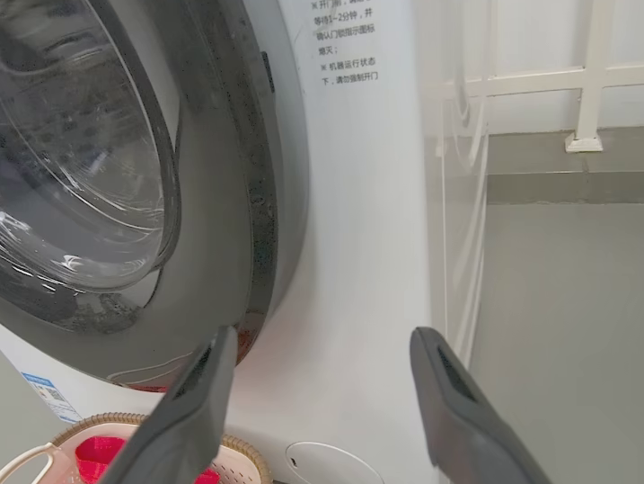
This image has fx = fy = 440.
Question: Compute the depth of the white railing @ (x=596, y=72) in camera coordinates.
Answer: roughly 91.2 cm

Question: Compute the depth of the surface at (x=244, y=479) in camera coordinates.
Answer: roughly 42.7 cm

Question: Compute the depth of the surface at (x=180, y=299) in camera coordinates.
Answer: roughly 32.0 cm

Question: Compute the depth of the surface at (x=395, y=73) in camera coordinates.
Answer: roughly 22.0 cm

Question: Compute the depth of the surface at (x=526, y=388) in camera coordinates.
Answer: roughly 59.1 cm

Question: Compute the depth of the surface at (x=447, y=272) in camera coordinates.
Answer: roughly 32.7 cm

